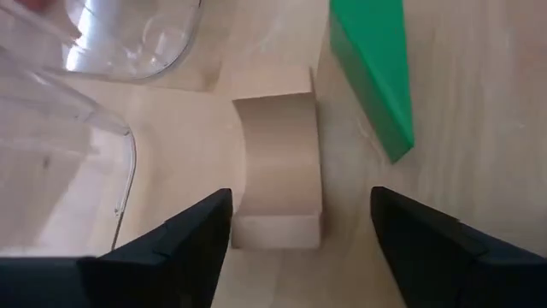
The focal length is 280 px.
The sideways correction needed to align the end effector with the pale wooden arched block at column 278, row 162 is 1 cm left.
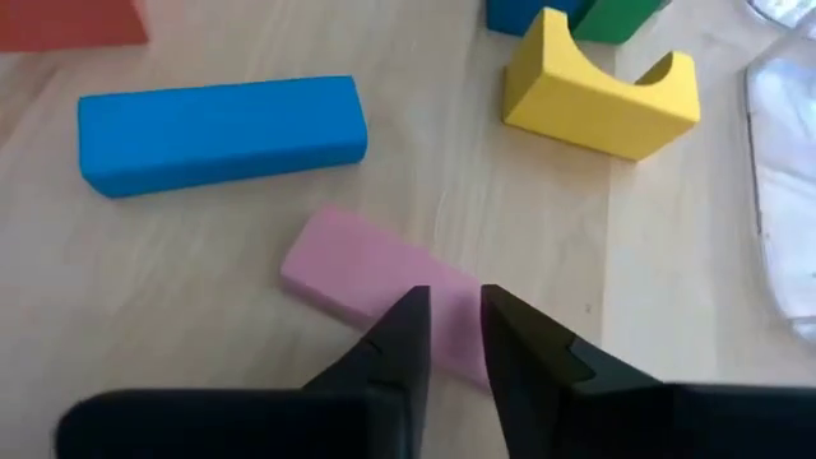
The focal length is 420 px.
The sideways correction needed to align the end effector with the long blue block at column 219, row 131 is 6 cm left.
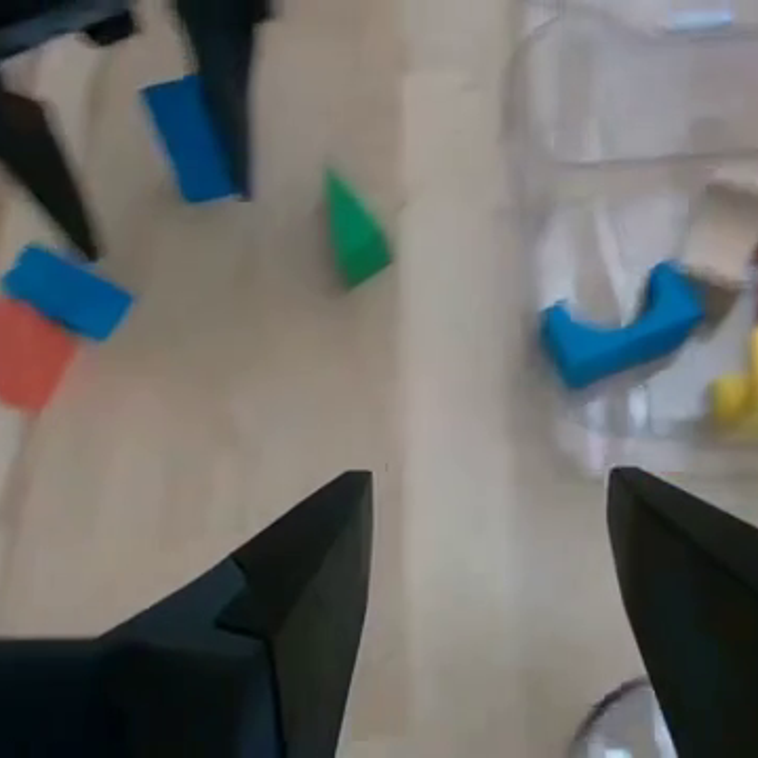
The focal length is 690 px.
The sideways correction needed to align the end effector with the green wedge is 4 cm left.
